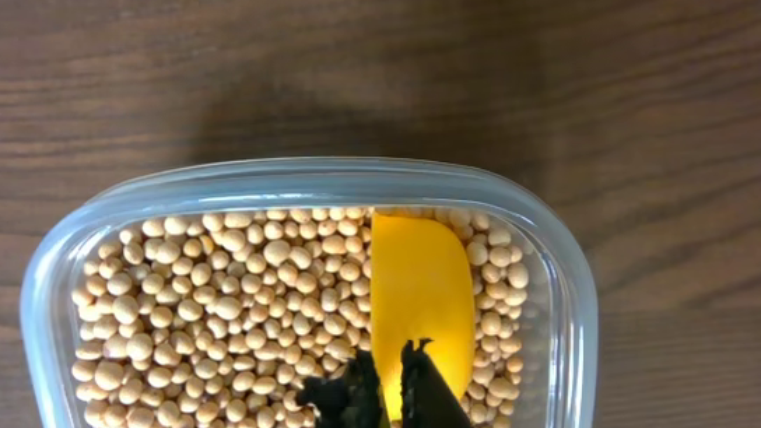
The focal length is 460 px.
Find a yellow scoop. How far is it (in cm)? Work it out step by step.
Location: (423, 294)
Edges: (371, 317), (472, 317)
Span in the image = 472 - 371 = 101 px
Real span: about 2.9 cm
Distance = focal length * real span / span in the image = 460 * 2.9 / 101 = 13.2 cm
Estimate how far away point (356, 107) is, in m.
0.18
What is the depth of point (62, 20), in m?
0.18
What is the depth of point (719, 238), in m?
0.19
